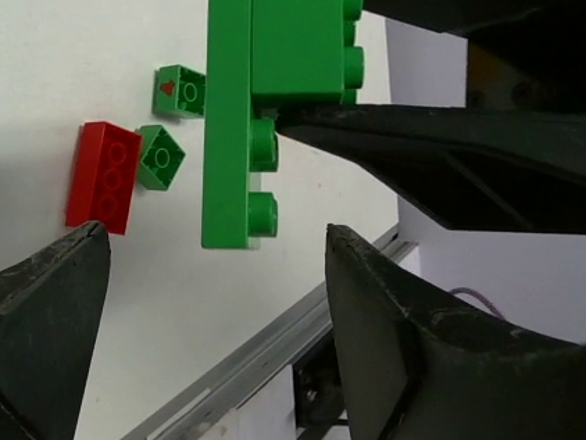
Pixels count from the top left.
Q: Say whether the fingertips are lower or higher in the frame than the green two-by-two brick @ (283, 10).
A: Lower
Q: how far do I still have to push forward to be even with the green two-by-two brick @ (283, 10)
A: About 2 cm
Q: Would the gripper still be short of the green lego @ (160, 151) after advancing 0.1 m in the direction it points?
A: Yes
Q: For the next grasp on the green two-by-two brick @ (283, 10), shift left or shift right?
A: Right
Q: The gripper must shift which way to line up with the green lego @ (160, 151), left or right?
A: Left
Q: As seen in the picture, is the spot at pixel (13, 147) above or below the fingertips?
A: Above
